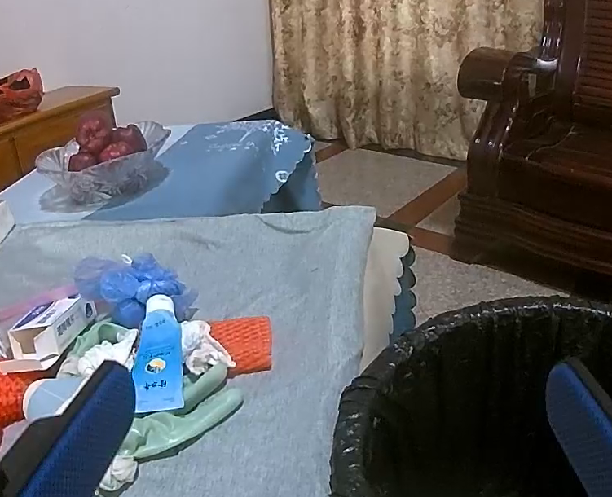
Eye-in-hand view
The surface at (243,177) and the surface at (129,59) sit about 1.464 m from each other.
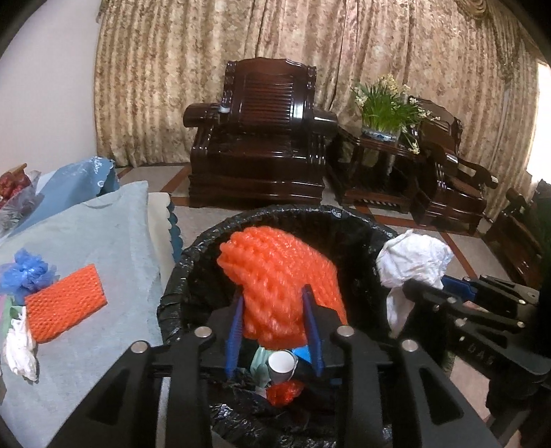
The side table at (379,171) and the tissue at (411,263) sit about 1.990 m from each other.
